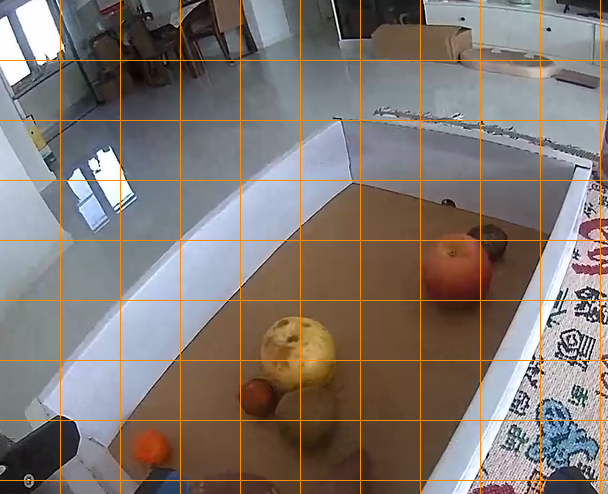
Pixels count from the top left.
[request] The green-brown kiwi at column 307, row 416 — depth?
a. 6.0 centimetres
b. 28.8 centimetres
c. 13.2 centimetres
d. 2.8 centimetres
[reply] b
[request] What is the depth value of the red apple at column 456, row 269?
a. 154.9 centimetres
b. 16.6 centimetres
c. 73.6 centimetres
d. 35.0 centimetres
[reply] d
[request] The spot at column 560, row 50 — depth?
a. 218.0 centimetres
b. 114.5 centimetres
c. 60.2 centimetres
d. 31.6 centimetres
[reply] a
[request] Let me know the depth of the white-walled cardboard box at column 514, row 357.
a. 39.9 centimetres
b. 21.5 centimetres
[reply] b
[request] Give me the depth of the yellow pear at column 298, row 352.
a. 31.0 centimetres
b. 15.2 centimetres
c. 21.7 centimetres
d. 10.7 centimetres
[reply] a
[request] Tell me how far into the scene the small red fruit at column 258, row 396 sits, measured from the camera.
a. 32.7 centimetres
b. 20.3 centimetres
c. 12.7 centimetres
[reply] a
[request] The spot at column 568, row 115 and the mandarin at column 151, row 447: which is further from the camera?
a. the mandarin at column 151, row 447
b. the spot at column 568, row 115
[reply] b
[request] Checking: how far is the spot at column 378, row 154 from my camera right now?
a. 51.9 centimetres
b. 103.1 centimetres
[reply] a
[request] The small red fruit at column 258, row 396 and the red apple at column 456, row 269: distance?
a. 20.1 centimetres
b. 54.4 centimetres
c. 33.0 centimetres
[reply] a
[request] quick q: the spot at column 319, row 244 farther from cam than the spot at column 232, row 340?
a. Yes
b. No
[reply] a
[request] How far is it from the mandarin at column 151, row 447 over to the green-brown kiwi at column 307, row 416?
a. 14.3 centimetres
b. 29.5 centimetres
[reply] a
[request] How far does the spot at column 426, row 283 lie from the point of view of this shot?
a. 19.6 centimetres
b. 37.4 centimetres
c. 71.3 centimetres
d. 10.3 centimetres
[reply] b
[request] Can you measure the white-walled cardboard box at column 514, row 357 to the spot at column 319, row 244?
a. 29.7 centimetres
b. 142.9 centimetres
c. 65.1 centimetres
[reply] a
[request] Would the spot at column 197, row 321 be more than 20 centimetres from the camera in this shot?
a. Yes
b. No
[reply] a
